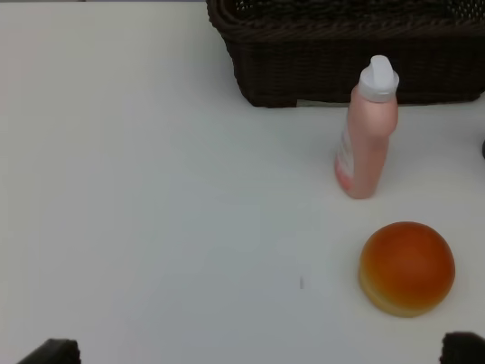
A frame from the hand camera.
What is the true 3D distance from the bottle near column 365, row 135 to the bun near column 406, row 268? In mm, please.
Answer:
106
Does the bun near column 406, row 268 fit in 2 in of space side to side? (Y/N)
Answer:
N
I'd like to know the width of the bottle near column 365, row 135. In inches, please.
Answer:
1.4
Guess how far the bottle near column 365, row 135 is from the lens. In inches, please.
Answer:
16.6
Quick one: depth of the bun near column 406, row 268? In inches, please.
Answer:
15.2
